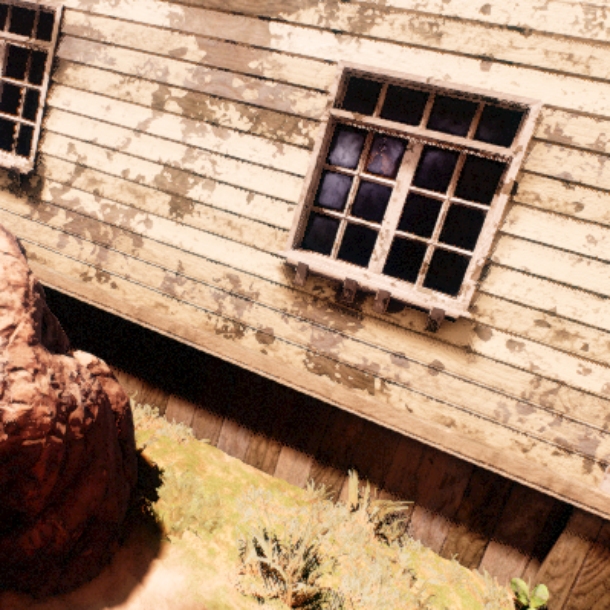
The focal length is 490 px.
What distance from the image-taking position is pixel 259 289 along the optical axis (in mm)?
3972

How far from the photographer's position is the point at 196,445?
4375mm

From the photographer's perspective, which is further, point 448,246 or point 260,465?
point 260,465

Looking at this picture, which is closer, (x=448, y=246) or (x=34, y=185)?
(x=448, y=246)

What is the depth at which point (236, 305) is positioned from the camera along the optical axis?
405 centimetres

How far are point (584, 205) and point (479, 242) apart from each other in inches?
26.5

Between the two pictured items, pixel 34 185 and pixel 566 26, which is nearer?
pixel 566 26

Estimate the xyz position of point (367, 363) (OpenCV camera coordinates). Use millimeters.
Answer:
(470, 434, 3806)

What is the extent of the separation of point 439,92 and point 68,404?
3.10 meters

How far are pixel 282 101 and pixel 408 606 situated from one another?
364 centimetres

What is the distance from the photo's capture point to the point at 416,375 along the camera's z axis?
3.72 m

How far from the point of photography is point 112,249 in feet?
14.2

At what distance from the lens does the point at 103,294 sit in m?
4.28

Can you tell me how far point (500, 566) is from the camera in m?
3.87

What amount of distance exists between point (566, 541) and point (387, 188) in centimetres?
1077

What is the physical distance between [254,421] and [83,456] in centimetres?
184

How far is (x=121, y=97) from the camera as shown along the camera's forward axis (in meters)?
4.06

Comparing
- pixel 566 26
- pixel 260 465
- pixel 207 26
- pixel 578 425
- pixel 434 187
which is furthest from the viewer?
pixel 434 187

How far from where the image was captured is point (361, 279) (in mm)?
3625

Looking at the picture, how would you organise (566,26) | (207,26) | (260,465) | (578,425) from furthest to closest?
(260,465) > (207,26) > (578,425) > (566,26)

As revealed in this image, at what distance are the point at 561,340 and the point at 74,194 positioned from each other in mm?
4157

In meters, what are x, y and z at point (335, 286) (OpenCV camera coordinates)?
(0.23, -0.15, 3.79)

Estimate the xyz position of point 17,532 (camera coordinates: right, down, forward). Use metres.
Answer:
(-1.48, 1.16, 2.50)
